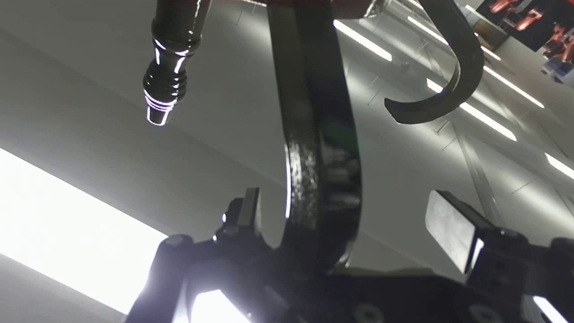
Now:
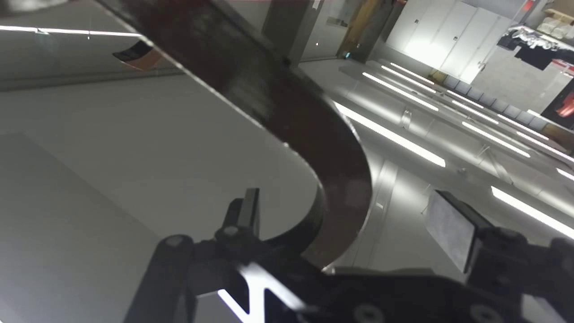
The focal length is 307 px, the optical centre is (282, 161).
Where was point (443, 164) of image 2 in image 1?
[389, 58]
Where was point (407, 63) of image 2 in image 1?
out of view
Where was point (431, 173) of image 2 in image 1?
[379, 66]
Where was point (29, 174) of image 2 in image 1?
[24, 65]
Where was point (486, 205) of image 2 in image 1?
[422, 94]
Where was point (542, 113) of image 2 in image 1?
[477, 8]
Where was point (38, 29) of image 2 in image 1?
out of view
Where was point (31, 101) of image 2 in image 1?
out of view
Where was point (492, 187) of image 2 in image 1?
[427, 79]
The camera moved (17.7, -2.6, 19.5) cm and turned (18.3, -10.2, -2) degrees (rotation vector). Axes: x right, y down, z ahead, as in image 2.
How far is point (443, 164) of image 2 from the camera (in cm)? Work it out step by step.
Same point in image 1: (389, 58)
Lens distortion: small
Corrected for the turn = (389, 58) rotated by (-18.3, 10.2, 2) degrees = (450, 161)
Shift in x = 450 - 443 = 7 px, too small to triangulate
Estimated depth ~ 277.1 cm
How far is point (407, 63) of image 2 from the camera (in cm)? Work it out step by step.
Same point in image 1: out of view, so can't triangulate
Estimated depth ~ 704.9 cm
